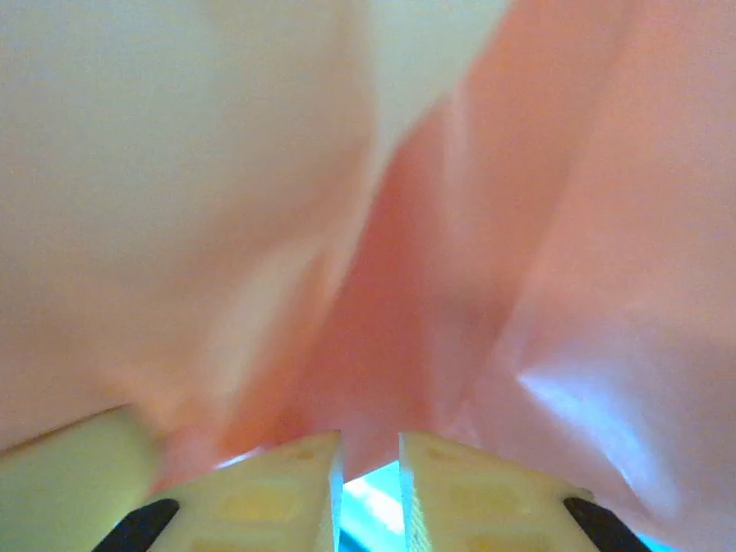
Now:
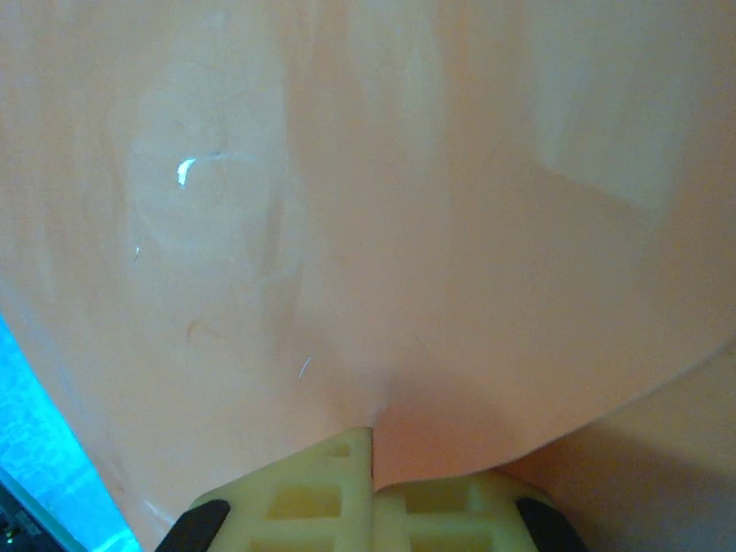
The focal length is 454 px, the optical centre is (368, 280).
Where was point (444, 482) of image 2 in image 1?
on the gripper
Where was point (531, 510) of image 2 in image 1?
on the gripper
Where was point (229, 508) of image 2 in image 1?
on the gripper
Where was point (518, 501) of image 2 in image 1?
on the gripper
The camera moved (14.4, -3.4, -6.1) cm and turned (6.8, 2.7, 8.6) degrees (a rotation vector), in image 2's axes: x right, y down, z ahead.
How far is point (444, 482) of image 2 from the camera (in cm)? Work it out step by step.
Same point in image 1: it moves with the camera, so can't triangulate
Depth: about 7.2 cm
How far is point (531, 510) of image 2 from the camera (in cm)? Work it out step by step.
Same point in image 1: it moves with the camera, so can't triangulate
Depth: about 6.0 cm
